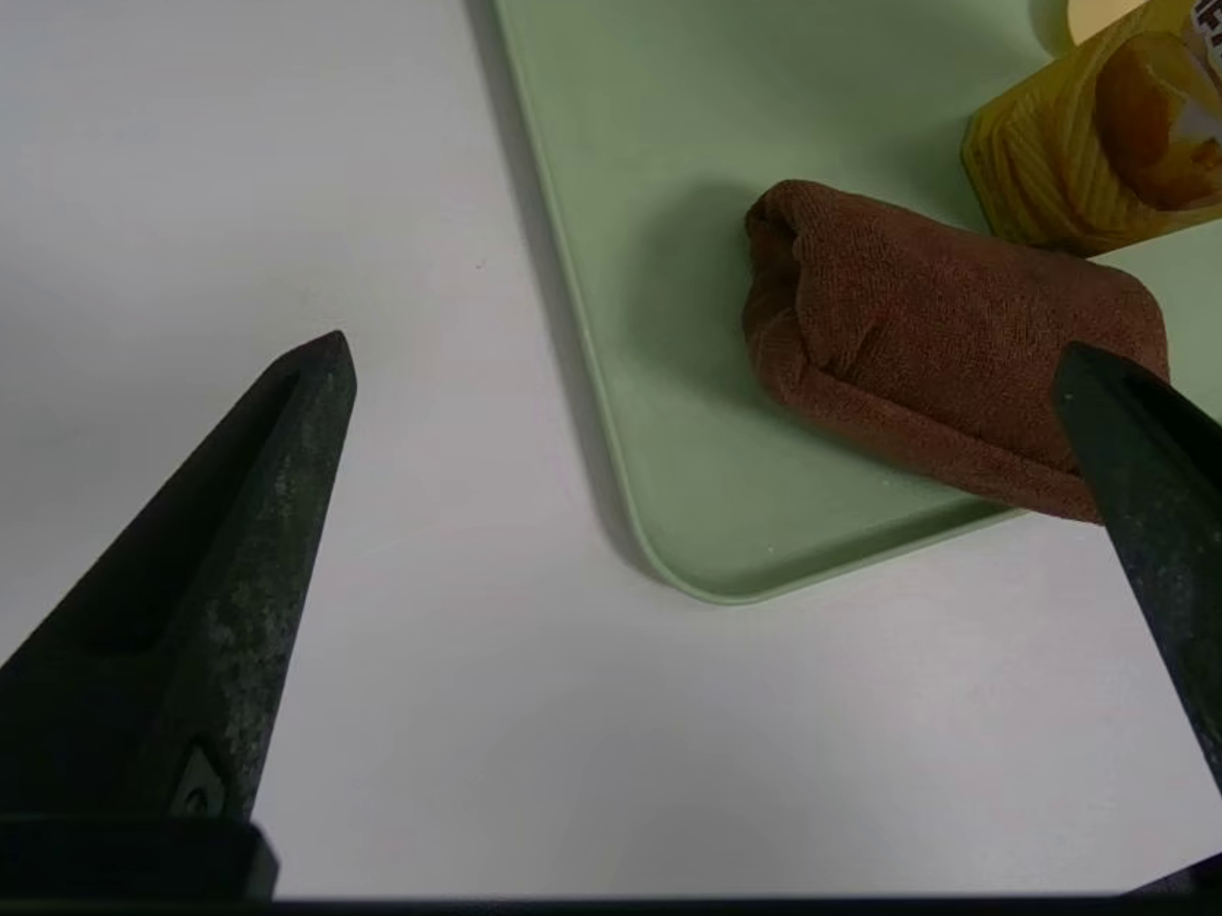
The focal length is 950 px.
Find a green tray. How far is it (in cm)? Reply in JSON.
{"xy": [774, 13], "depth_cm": 31.6}
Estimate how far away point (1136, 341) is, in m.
0.267
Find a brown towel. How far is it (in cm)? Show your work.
Pixel: (916, 318)
Endpoints: (907, 467), (974, 235)
Span in the image = √((974 - 907)² + (467 - 235)²) = 241 px
True span ≈ 6.6 cm
Depth = focal length × true span / span in the image = 950 × 6.6 / 241 = 26.0 cm
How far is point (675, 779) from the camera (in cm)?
29.3
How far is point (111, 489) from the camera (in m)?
0.264
